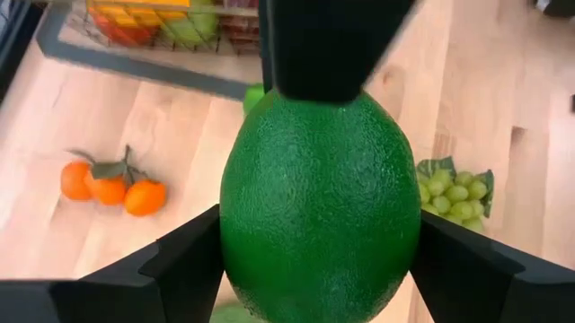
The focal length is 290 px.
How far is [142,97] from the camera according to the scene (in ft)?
1.195

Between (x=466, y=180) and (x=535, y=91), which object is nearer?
(x=466, y=180)

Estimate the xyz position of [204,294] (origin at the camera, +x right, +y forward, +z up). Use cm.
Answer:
(-2.3, 7.7, -3.5)

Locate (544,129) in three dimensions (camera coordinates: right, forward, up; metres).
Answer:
(0.317, 0.359, 0.043)

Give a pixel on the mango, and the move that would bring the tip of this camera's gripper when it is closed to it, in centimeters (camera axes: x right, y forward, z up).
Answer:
[321, 202], offset (-0.2, -3.8, 1.0)

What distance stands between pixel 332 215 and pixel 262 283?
27 millimetres

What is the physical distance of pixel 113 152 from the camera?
0.350m

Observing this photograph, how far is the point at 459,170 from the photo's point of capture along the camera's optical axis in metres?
0.349

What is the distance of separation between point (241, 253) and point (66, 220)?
356 mm

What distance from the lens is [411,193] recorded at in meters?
0.080

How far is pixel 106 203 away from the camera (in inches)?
11.86

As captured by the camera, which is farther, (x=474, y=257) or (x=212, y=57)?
(x=212, y=57)

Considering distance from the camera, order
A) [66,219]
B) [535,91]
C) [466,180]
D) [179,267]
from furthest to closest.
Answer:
[535,91] → [66,219] → [466,180] → [179,267]

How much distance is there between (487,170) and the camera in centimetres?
34.9

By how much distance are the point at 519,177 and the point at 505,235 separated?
74mm

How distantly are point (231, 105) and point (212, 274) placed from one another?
0.997ft

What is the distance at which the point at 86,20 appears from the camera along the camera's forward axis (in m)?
0.381

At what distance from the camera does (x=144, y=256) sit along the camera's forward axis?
2.57 inches
